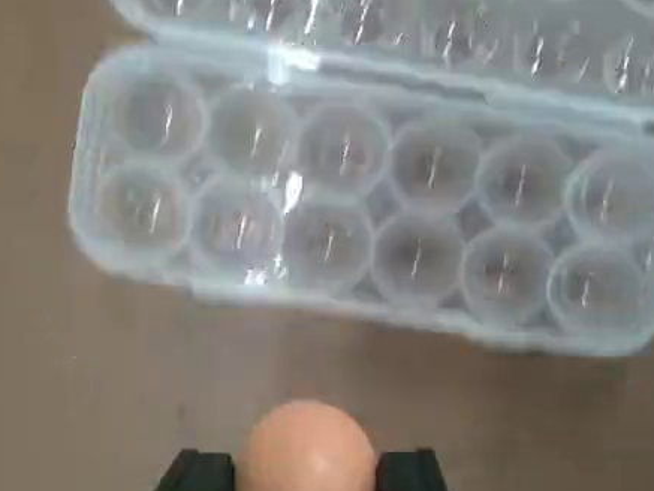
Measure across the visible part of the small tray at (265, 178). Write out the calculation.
Actual size ~ 11.4 cm
Opposite edges: (360, 315), (398, 87)
Size in the image = sqrt((398 - 360)**2 + (315 - 87)**2) = 231 px
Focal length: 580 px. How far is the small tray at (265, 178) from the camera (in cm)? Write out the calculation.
Distance from the camera = focal length * actual size / size in the image = 580 * 11.4 / 231 = 28.6 cm
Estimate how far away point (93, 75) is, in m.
0.27
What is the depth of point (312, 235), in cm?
30.1
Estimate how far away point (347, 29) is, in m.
0.29
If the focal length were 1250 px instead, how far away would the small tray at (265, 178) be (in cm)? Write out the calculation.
Distance from the camera = focal length * actual size / size in the image = 1250 * 11.4 / 231 = 61.7 cm
